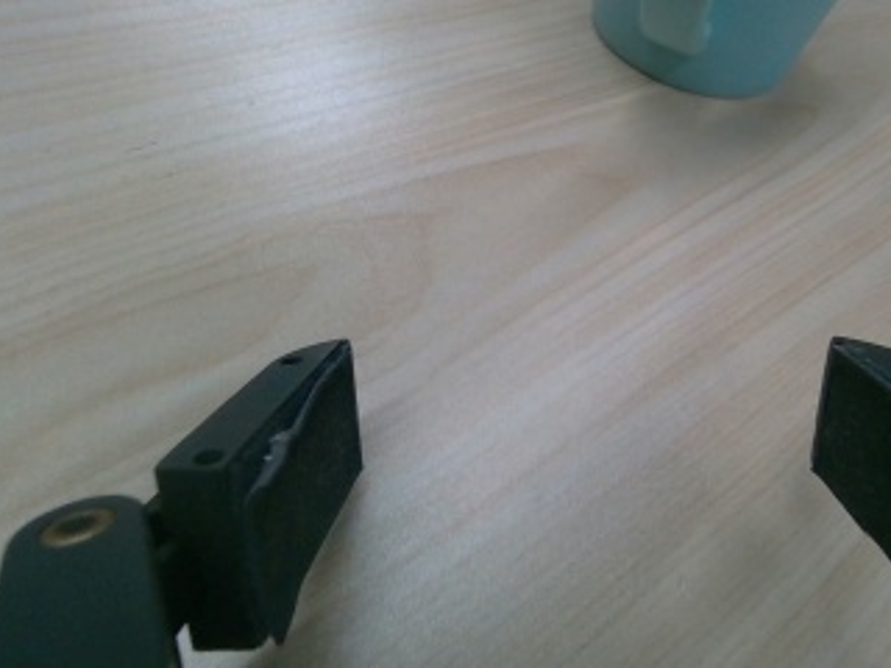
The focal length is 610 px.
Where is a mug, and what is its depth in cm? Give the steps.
Position in the image: (719, 48)
Endpoints: (611, 48), (800, 48)
Size in pixels = 800 - 611 = 189 px
True size ~ 5.5 cm
Distance from the camera = focal length * true size / size in pixels = 610 * 5.5 / 189 = 17.8 cm
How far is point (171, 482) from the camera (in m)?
0.060
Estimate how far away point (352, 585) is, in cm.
9.7
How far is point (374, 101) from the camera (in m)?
0.158
